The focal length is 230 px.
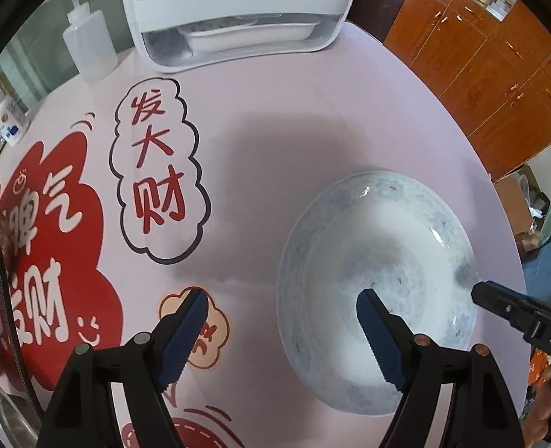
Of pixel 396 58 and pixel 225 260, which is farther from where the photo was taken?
pixel 396 58

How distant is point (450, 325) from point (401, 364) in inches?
5.53

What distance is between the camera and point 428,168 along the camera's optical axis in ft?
0.678

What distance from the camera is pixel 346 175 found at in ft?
0.614

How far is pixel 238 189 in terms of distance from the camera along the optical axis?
17.2 cm

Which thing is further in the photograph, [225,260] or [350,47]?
[350,47]

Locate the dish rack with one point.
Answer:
[240, 17]

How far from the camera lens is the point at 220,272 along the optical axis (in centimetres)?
15.1

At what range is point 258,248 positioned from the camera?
0.159m

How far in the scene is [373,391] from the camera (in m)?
0.124

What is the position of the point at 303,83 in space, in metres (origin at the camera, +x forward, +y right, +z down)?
(0.221, 0.030, -0.155)

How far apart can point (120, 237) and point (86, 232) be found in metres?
0.039

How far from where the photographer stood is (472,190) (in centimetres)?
21.1

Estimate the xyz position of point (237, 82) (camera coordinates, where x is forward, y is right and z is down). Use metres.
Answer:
(0.211, -0.041, -0.150)

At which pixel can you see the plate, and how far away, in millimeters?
[375,240], 166 millimeters

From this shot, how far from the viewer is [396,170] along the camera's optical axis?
198 mm

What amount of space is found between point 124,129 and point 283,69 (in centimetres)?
18.6

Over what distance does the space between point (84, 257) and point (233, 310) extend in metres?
0.132

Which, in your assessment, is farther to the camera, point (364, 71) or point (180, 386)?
point (364, 71)
